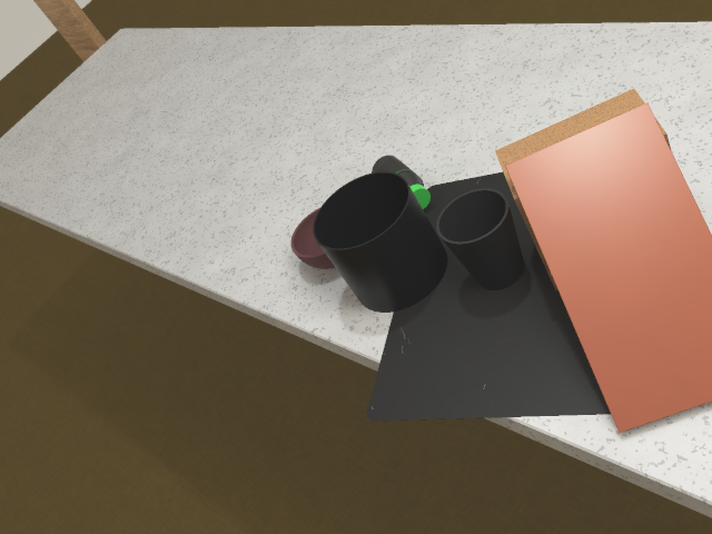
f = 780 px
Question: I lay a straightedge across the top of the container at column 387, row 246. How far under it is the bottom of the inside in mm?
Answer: 103

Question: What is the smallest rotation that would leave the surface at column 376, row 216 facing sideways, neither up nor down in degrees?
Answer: 0

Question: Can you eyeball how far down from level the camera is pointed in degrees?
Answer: 38

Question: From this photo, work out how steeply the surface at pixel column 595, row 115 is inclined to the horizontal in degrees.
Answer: 0

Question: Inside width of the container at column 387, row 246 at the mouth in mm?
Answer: 113

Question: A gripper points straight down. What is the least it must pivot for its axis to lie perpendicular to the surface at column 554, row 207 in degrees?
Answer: 37

